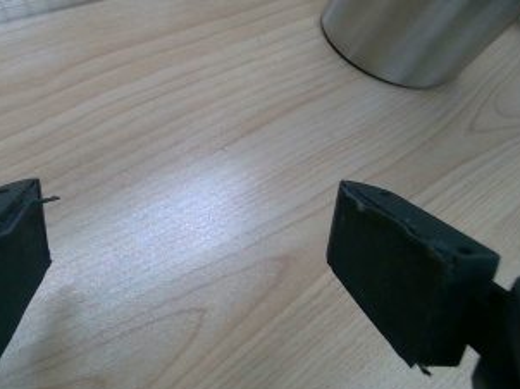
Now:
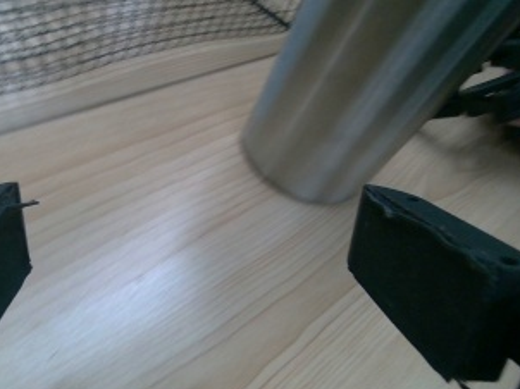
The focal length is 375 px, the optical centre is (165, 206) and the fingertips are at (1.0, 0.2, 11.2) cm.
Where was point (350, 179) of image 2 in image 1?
[445, 63]
